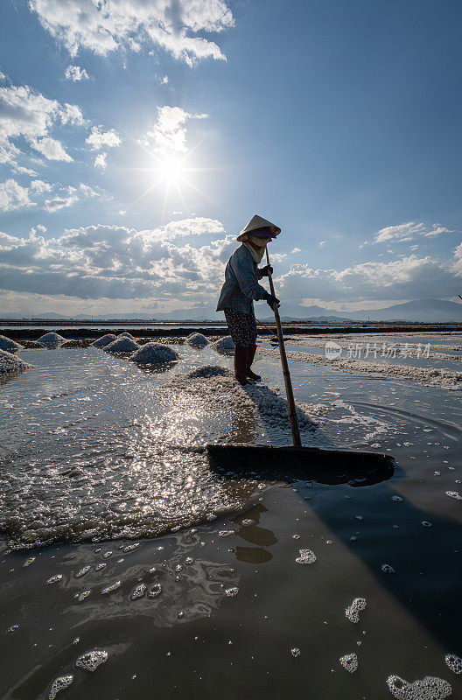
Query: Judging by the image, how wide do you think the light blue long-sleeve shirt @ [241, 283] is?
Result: 1.3 ft.
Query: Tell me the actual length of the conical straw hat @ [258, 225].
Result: 1.2 ft.
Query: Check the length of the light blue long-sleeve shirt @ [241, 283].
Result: 2.2 ft.
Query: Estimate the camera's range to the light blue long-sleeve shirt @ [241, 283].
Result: 12.0 ft.
